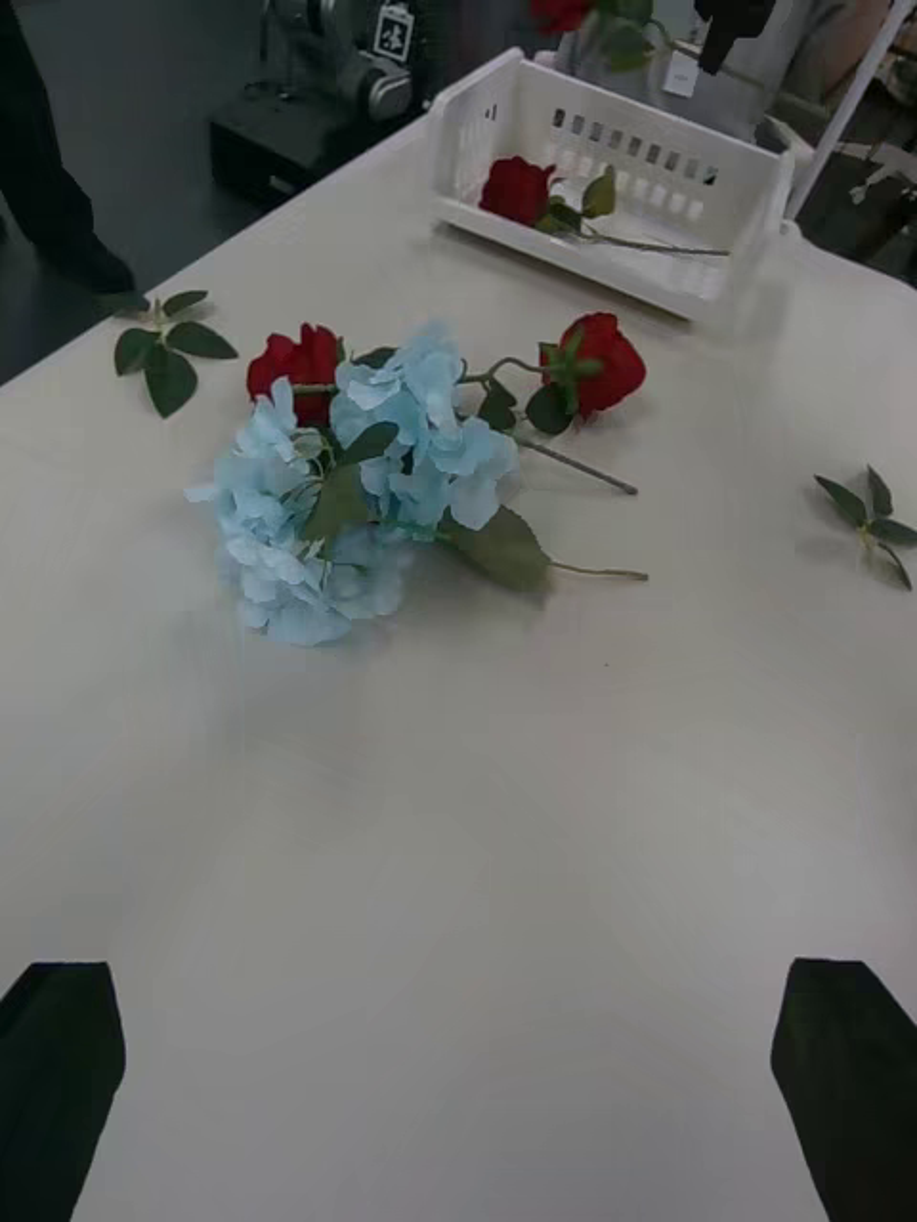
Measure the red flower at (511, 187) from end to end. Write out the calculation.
Physical size ≈ 6.6 cm
Opposite edges: (487, 181), (546, 198)
Apparent size = sqrt((546 - 487)^2 + (198 - 181)^2) = 61 px
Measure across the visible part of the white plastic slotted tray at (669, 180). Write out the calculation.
Physical size ≈ 36.3 cm
Opposite edges: (433, 118), (765, 248)
Apparent size = sqrt((765 - 433)^2 + (248 - 118)^2) = 357 px
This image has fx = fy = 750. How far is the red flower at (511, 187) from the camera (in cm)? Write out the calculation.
Distance = focal length * physical size / apparent size = 750 * 6.6 / 61 = 81.1 cm
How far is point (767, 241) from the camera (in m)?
0.744
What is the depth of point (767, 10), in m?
0.630
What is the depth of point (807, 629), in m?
0.559
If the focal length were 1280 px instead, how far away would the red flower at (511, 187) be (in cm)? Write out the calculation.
Distance = focal length * physical size / apparent size = 1280 * 6.6 / 61 = 138.5 cm
